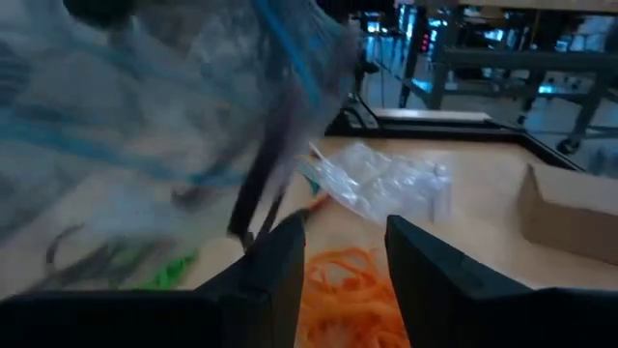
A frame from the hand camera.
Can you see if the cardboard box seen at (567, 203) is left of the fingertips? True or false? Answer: false
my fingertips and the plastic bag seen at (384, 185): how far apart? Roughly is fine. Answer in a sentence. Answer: Measured at the fingertips, my distance to the plastic bag seen at (384, 185) is 14 inches.
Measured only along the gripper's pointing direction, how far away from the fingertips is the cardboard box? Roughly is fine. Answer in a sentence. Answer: In the gripper's forward direction, the gap from the tips to the cardboard box measures 8 inches.
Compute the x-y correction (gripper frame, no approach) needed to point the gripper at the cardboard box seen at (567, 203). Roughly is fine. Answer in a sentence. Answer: In the end effector's frame, pointing the fingers straight at the cardboard box seen at (567, 203) calls for a shift of 10 inches to the right and 3 inches down.
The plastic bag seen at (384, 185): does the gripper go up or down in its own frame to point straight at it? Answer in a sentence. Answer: To aim directly at the plastic bag seen at (384, 185), the end effector must shift, in its own frame, down.
